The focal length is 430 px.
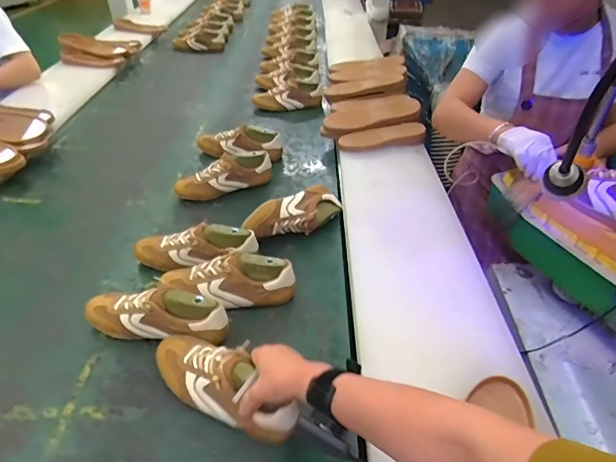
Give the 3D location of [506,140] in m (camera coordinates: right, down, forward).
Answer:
(0.400, -0.182, 0.860)

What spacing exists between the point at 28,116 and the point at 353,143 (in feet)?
3.074

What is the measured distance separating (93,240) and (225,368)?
0.529 m

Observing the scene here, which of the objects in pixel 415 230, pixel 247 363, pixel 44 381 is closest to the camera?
pixel 247 363

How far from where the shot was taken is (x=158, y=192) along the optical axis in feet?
3.616

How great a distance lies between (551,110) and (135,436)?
3.678 ft

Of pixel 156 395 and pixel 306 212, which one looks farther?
pixel 306 212

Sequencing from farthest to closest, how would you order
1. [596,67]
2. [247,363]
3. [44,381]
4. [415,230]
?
[596,67], [415,230], [44,381], [247,363]

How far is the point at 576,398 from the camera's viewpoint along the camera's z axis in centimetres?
71.4

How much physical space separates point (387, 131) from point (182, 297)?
29.32 inches

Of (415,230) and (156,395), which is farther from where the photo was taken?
(415,230)

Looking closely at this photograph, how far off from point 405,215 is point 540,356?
1.215 ft

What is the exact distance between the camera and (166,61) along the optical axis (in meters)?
2.001

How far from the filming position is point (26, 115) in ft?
4.044

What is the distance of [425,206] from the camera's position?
950 millimetres

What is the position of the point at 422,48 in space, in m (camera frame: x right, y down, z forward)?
(0.441, -0.703, 1.647)

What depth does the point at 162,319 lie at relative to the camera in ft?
2.249

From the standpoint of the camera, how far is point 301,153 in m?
1.247

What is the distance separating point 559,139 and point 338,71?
32.06 inches

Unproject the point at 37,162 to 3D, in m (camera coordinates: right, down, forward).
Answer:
(-0.742, -0.188, 1.174)

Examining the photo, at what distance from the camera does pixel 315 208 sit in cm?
95.7

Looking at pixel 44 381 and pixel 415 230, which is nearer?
pixel 44 381

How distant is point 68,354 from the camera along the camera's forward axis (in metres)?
0.702
